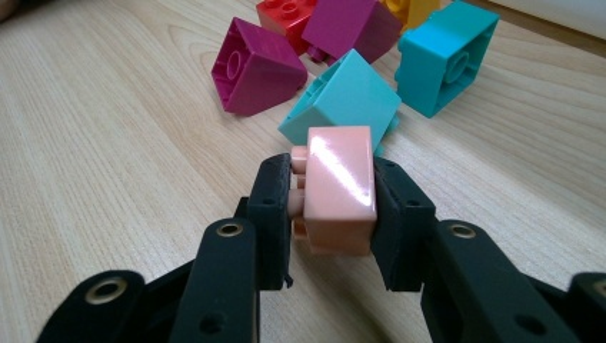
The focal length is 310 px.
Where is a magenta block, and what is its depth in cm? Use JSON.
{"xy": [253, 67], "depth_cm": 12.9}
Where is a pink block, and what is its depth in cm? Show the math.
Position in the image: (339, 187)
Edge pixels: (333, 127), (333, 252)
Size in pixels = 252 − 127 = 125 px
Real size ≈ 3.4 cm
Distance from the camera = focal length × real size / size in pixels = 310 × 3.4 / 125 = 8.4 cm
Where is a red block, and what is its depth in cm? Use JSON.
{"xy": [290, 16], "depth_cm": 15.5}
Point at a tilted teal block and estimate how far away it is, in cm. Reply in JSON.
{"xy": [343, 100], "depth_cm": 10.9}
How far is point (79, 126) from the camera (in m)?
0.167
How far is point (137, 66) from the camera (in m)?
0.187
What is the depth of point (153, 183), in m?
0.138
